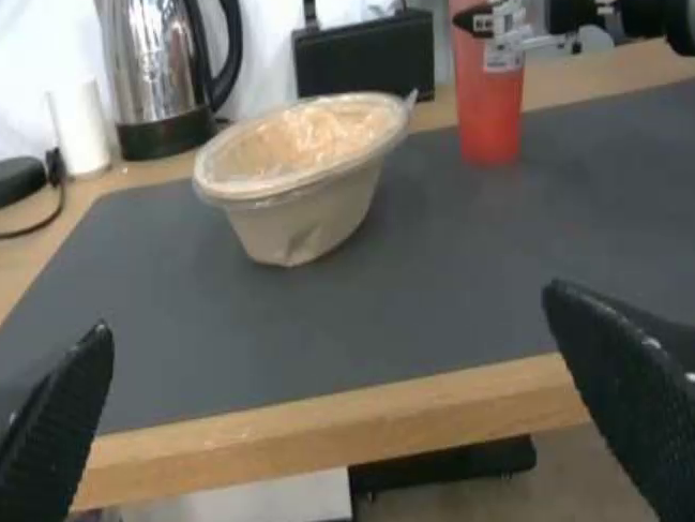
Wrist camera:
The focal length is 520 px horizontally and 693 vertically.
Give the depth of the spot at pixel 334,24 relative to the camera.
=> about 0.791 m
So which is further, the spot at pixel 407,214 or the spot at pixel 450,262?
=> the spot at pixel 407,214
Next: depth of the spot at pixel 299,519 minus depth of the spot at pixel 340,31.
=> about 0.456 m
